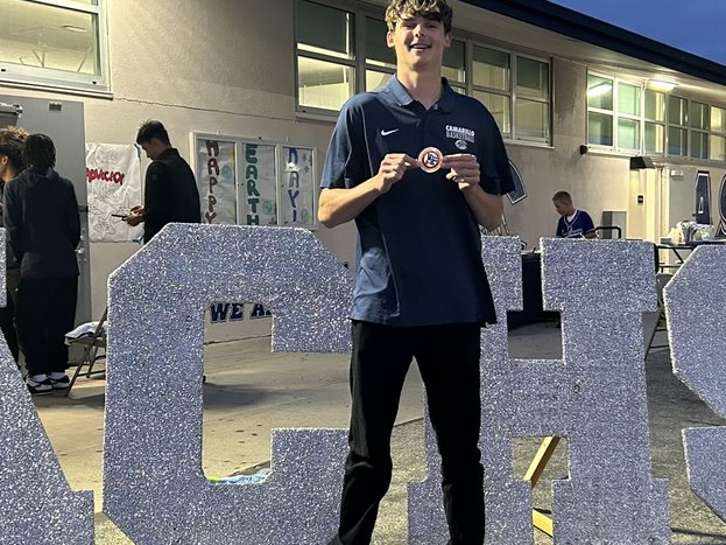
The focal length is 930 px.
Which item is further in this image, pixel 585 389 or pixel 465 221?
pixel 585 389

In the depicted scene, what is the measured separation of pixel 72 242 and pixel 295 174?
435cm

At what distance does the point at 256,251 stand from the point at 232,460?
1836 mm

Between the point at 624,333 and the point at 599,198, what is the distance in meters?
14.6

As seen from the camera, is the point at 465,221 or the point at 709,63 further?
the point at 709,63

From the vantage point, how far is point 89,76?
9.02m

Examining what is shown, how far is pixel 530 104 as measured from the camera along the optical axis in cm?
1610

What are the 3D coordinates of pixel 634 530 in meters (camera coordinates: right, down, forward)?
(1.08, 1.02, 3.65)

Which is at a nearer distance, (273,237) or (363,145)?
(363,145)

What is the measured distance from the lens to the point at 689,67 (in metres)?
17.3

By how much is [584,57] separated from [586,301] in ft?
44.7

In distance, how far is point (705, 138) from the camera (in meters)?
22.4

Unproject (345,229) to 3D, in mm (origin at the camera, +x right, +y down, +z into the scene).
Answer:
(-219, -546, 11866)

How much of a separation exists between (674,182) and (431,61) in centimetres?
1877

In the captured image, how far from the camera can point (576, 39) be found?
46.1 feet

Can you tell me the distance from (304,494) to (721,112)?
2232 centimetres

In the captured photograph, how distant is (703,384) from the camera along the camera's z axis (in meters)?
3.81

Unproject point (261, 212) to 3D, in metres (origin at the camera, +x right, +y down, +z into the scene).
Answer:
(-1.16, -0.68, 10.75)

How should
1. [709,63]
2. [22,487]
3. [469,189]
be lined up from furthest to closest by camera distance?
[709,63], [22,487], [469,189]

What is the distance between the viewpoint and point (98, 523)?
4111 millimetres

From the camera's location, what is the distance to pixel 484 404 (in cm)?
358

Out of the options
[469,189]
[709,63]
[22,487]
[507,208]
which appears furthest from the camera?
[709,63]

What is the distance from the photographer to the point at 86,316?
899cm
